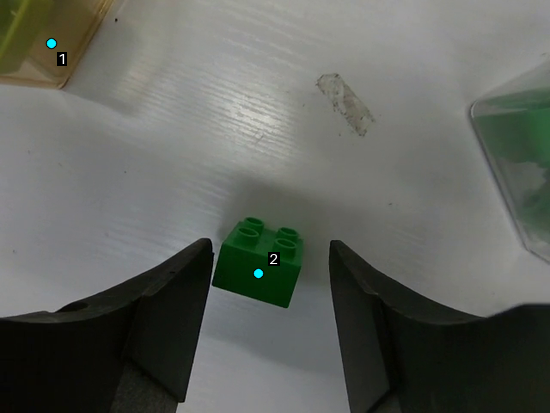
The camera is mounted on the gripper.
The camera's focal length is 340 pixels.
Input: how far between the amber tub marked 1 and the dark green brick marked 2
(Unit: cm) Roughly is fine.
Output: 12 cm
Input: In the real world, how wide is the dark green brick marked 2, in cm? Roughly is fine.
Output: 3 cm
